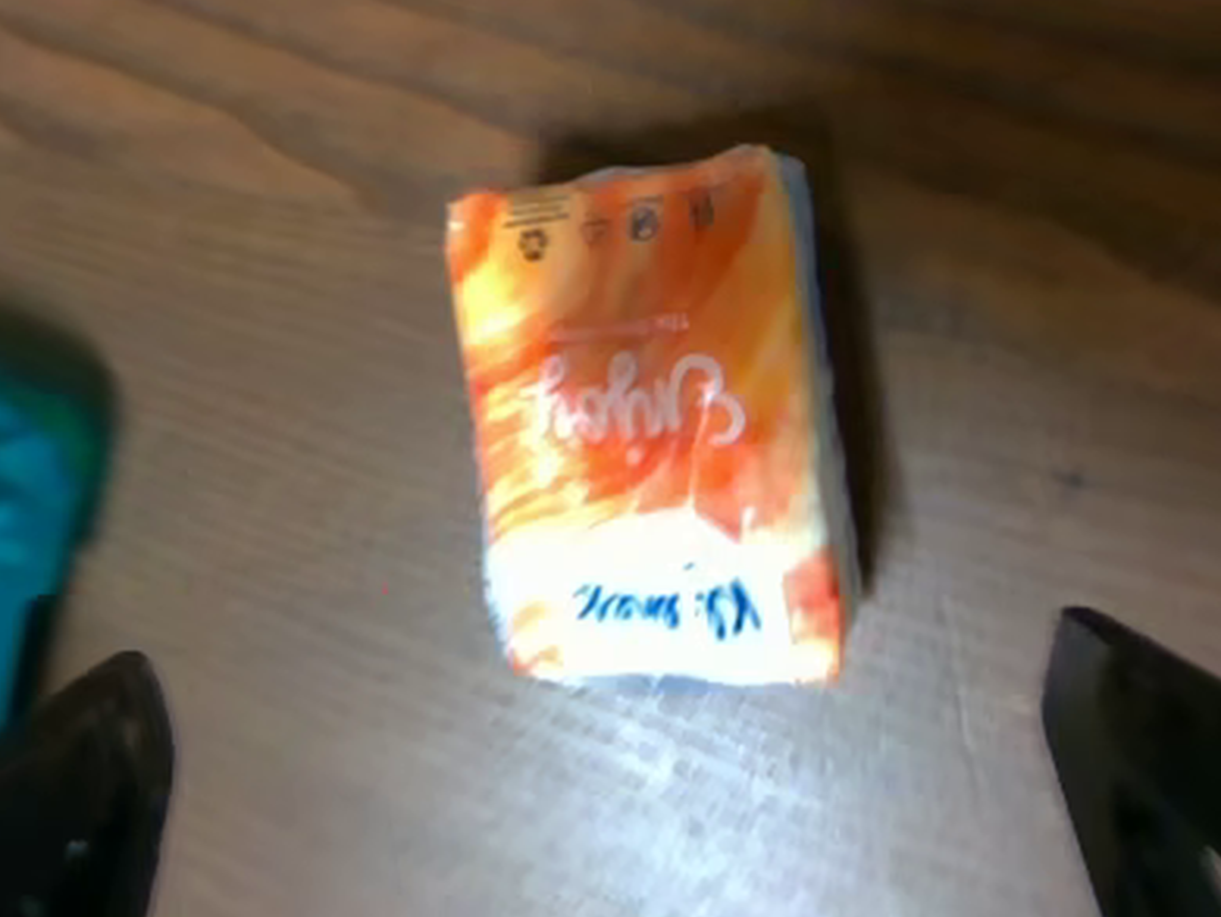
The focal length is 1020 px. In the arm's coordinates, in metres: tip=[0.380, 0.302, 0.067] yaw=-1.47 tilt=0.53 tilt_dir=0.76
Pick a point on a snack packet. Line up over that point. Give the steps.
Snack packet: pixel (668, 524)
Going straight down, the gripper lands at: (693, 607)
Error right in the image: about -0.003 m
Error up in the image: about 0.011 m
Image right, in the arm's axes = (cos(yaw), sin(yaw)) = (cos(-1.47), sin(-1.47)) = (0.101, -0.995)
Image up, in the arm's axes = (-sin(yaw), cos(yaw)) = (0.995, 0.101)
Move = error right * image right + error up * image up = -0.003 * (0.101, -0.995) + 0.011 * (0.995, 0.101) = (0.011, 0.004) m
New position = tip + move = (0.380, 0.302) + (0.011, 0.004) = (0.391, 0.306) m
Distance to move = sqrt(0.011^2 + 0.004^2) = 0.012 m
Lined up to begin with (within 0.02 m)? 0.012 < 0.02, so yes
